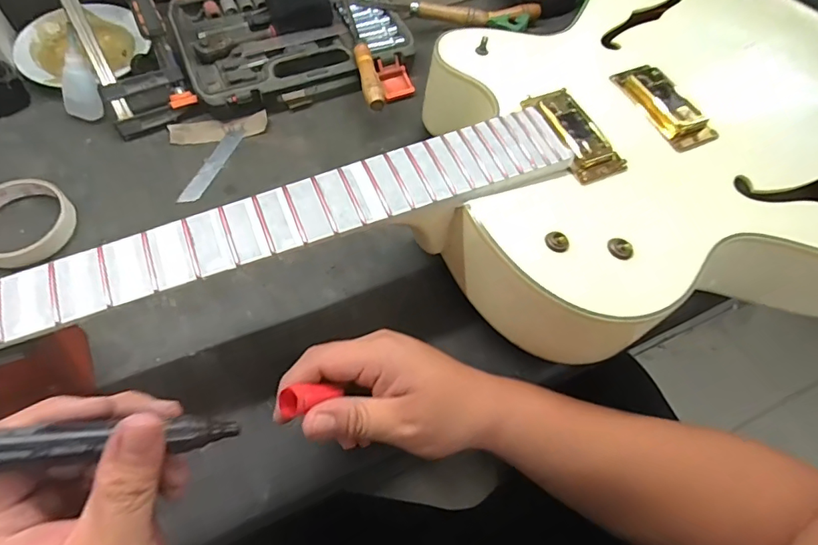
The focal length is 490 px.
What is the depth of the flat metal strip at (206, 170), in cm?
50.1
